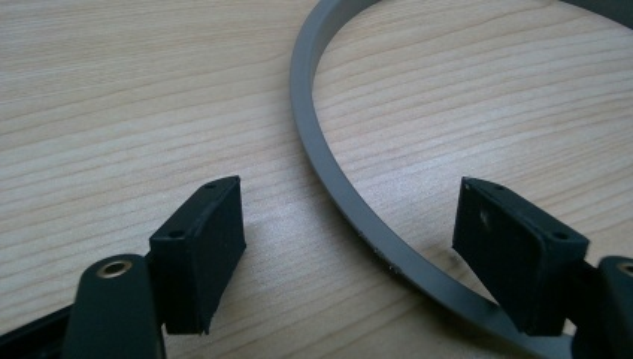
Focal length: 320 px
Input: At what distance from the camera does the spot at pixel (x=565, y=93) appear?
Output: 147 mm
Input: At what distance from the camera does the spot at pixel (x=163, y=71) appear?
Output: 144 mm
Input: At what distance from the camera does the spot at pixel (x=554, y=30) appear?
Output: 172 mm
Input: At what distance from the camera does the spot at pixel (x=123, y=196) appear?
Output: 112 mm
Input: At what distance from the camera does the spot at pixel (x=514, y=139) appear?
Output: 132 mm
Input: At what distance from the camera does the spot at pixel (x=218, y=144) appear?
Output: 125 mm
Input: Please report the distance between the lens and the spot at pixel (x=427, y=240).
Output: 108 mm
Input: Roughly how far is the spot at pixel (x=554, y=30) from the spot at pixel (x=427, y=240) in the actual scene?
Output: 149 mm
